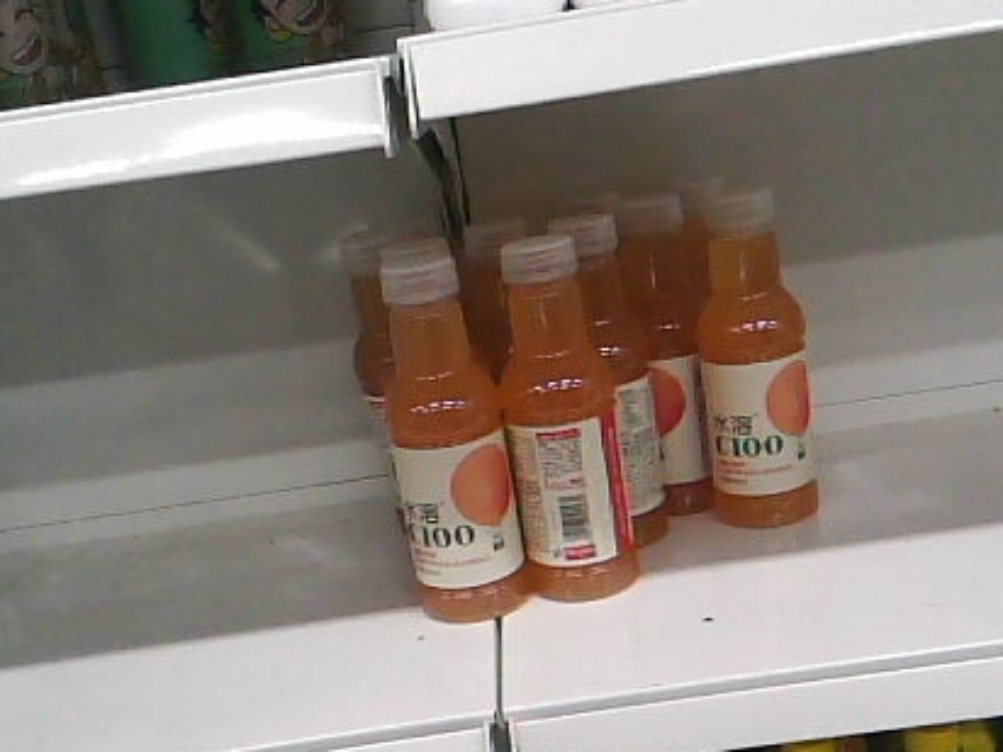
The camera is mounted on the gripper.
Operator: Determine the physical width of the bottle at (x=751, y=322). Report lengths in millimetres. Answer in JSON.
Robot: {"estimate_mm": 57}
